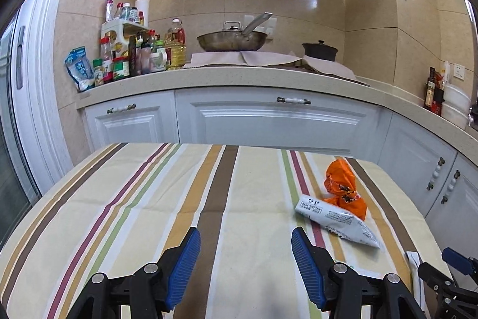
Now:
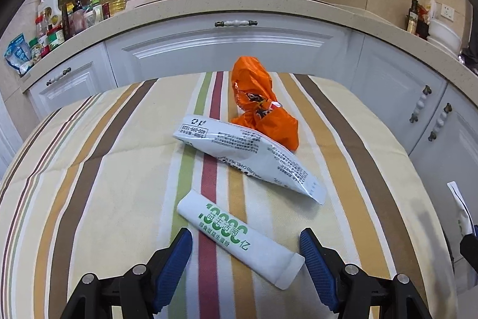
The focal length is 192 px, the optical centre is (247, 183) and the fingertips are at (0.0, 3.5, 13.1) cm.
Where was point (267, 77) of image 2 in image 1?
[353, 175]
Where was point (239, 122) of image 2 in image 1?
[331, 202]
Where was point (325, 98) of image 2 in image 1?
[371, 181]
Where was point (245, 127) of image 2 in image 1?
[337, 206]
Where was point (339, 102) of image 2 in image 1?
[380, 184]
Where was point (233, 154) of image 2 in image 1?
[335, 224]
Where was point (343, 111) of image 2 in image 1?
[383, 191]
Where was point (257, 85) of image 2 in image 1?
[347, 180]
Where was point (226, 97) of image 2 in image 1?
[308, 178]
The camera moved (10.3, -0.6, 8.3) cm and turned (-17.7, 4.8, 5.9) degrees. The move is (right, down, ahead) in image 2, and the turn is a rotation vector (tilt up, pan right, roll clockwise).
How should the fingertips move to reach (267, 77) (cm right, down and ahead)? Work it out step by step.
Match in image 1: (353, 175)
Lens distortion: too large to triangulate
Depth by eye ≈ 14.6 cm
Right of the camera ≈ 1.7 cm
Down from the camera ≈ -9.1 cm
Offset = (right, down, depth) - fingertips = (1.7, -9.1, 14.6) - (0.0, 3.5, 13.1) = (1.7, -12.6, 1.5) cm
Between the fingers? no
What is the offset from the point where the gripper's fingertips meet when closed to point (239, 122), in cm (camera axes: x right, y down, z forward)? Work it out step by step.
Match in image 1: (331, 202)
Lens distortion: too large to triangulate
Depth by eye ≈ 17.3 cm
Right of the camera ≈ -0.7 cm
Down from the camera ≈ -5.7 cm
Offset = (right, down, depth) - fingertips = (-0.7, -5.7, 17.3) - (0.0, 3.5, 13.1) = (-0.7, -9.2, 4.2) cm
Between the fingers? no
